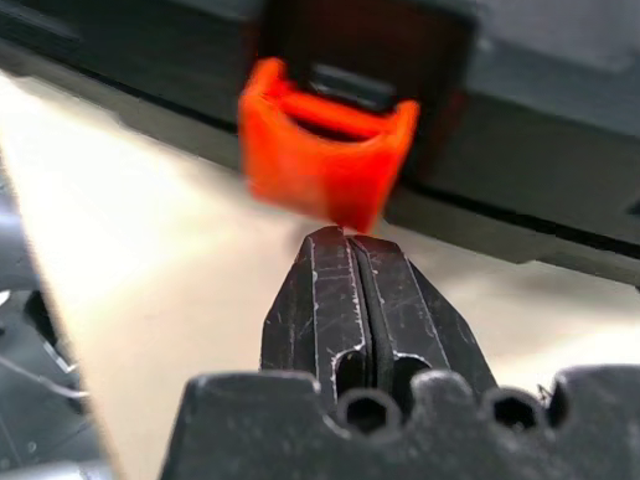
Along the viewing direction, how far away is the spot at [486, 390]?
~0.061 m
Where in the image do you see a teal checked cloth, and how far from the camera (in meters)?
can't see any teal checked cloth
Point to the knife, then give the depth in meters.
not in the image
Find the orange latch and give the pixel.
[328, 160]
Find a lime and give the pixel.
no lime in this image
